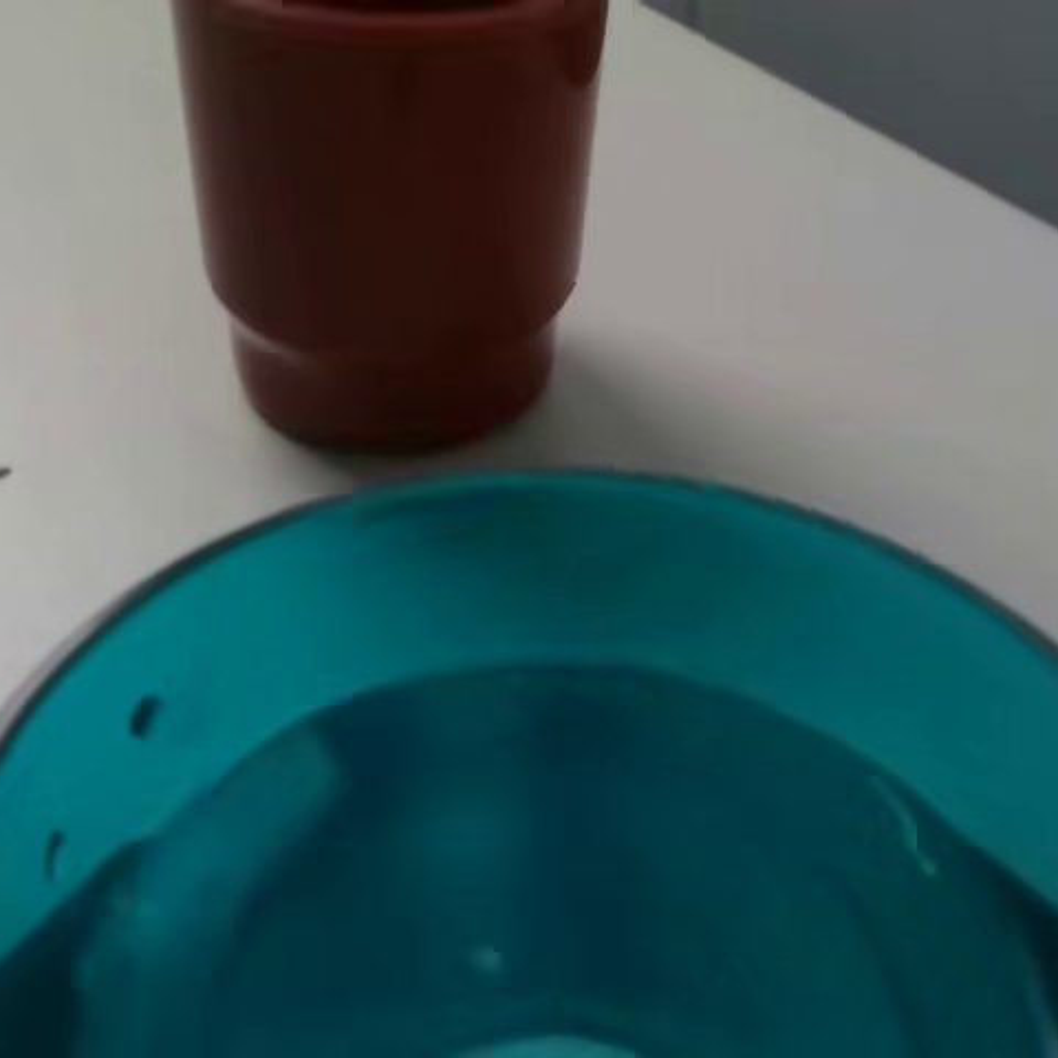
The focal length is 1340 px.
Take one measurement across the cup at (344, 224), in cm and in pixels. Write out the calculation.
True size ~ 7.3 cm
Edge pixels: (201, 224), (580, 224)
Size in the image = 580 - 201 = 379 px
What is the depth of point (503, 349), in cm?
26.9
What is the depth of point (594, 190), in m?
0.361
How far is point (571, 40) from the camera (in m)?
0.230
